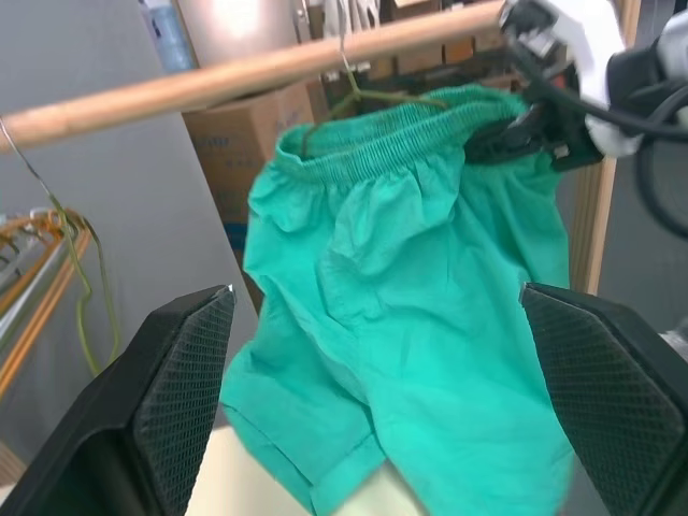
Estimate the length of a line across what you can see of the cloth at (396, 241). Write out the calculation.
Physical size ≈ 25.3 cm
Edge pixels: (396, 108), (396, 467)
Size in pixels = 467 - 108 = 359 px
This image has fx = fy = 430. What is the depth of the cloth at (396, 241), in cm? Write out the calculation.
Distance = focal length * physical size / size in pixels = 430 * 25.3 / 359 = 30.3 cm
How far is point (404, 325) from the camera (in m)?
0.328
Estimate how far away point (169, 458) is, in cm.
6.6
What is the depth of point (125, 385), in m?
0.063
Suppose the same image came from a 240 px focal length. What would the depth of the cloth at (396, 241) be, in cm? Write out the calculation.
Distance = focal length * physical size / size in pixels = 240 * 25.3 / 359 = 16.9 cm
